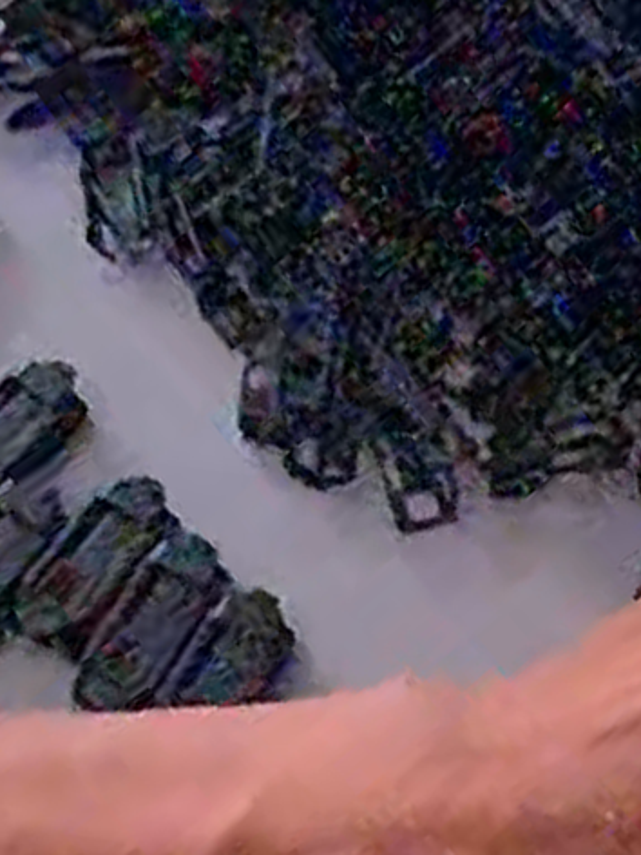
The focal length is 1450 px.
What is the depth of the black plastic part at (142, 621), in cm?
36.8
